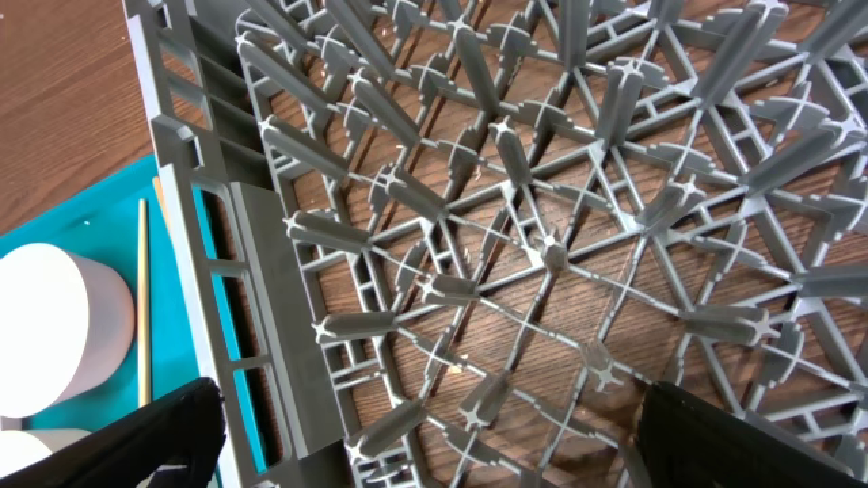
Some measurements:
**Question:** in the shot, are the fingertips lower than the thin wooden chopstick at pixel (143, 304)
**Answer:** Yes.

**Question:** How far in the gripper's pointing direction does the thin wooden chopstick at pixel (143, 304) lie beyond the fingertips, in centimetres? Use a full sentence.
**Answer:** The gripper's remaining advance to be level with the thin wooden chopstick at pixel (143, 304) is 21.0 cm.

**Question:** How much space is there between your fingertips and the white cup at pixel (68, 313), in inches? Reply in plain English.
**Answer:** Straight-line range from the fingertips to the white cup at pixel (68, 313): 12.6 in.

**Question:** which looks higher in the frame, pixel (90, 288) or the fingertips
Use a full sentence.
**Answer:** Pixel (90, 288) is higher in the frame.

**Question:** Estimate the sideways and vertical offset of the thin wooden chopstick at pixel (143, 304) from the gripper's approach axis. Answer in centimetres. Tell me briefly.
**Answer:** Go 22.0 cm to the left and 11.0 cm down.

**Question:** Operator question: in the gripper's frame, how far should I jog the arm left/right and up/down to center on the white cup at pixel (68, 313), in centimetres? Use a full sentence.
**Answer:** It's 24.8 cm to the left and 9.7 cm down in the gripper's frame.

